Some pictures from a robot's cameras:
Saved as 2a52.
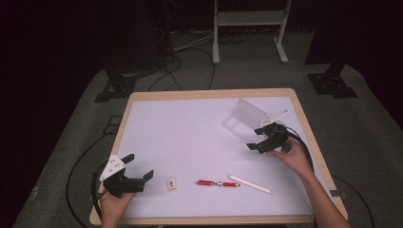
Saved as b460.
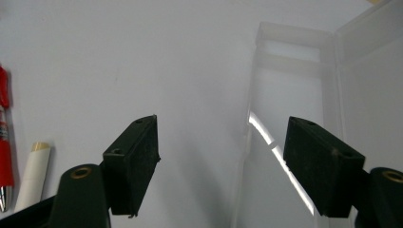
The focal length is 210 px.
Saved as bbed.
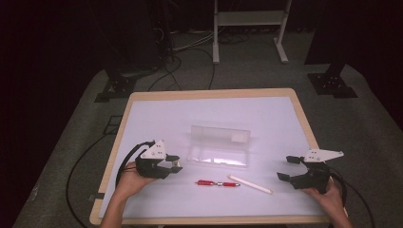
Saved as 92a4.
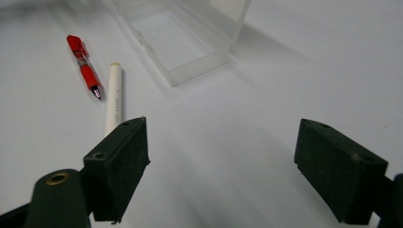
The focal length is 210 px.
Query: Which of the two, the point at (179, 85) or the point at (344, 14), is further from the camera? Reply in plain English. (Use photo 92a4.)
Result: The point at (344, 14) lies farther out.
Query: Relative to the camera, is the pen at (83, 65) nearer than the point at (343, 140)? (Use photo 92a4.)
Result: no
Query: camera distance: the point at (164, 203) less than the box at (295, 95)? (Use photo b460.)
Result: yes
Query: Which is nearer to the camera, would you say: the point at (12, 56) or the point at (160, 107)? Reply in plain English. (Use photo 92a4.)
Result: The point at (160, 107) is closer to the camera.
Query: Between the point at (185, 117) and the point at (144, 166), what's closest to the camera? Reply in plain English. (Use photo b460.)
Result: The point at (144, 166) is the nearer one.
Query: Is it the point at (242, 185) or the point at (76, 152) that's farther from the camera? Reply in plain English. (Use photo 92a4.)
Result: The point at (76, 152) is farther.
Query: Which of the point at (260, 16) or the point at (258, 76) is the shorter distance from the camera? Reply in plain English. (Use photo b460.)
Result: Pretty sure it's the point at (258, 76).
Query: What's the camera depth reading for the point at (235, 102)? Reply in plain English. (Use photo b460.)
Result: 18.7cm or so.
